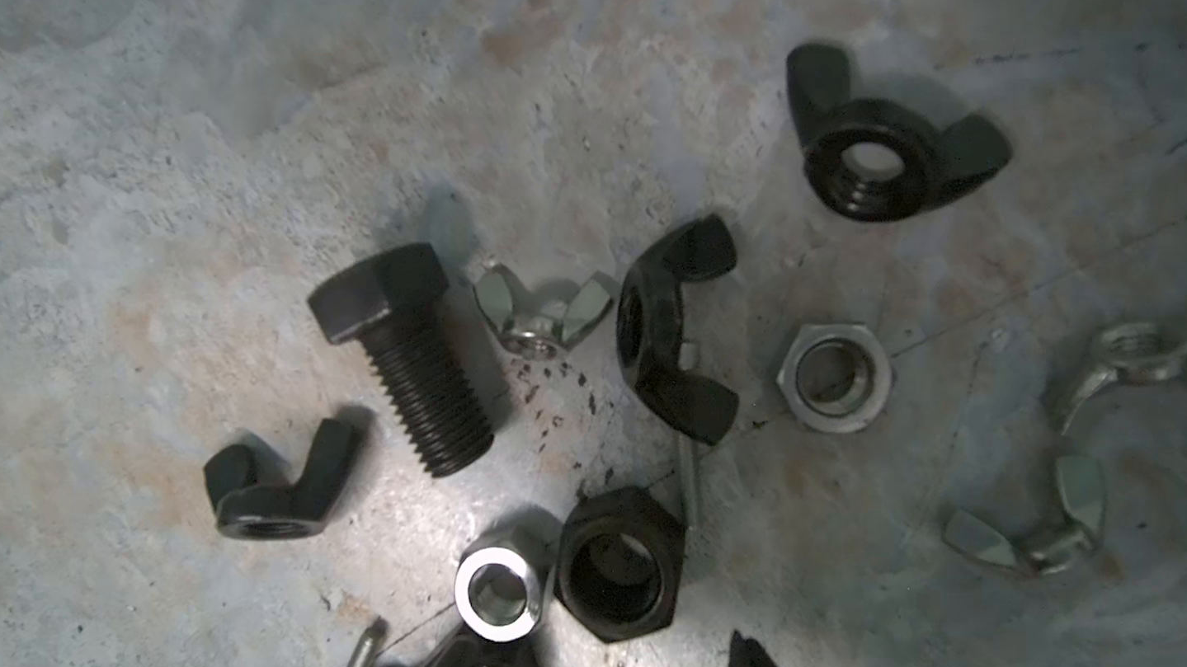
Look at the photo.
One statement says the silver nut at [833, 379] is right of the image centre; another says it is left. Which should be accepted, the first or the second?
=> the first
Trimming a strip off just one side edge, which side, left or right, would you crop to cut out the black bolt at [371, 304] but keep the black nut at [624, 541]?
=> left
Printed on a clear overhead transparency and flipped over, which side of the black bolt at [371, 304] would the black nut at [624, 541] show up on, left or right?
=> left
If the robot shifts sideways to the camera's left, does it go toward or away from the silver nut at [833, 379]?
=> away from
